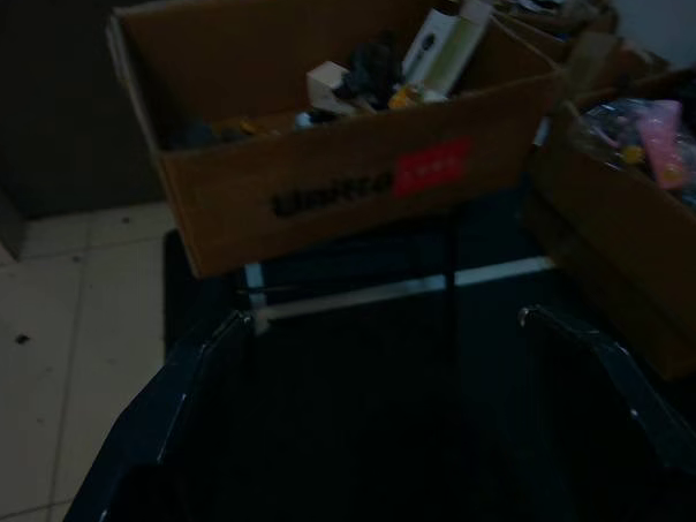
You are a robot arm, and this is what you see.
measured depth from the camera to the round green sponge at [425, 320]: No round green sponge in this image.
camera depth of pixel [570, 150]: 88.1 cm.
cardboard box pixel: [327, 196]
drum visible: 0.
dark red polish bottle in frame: 0.
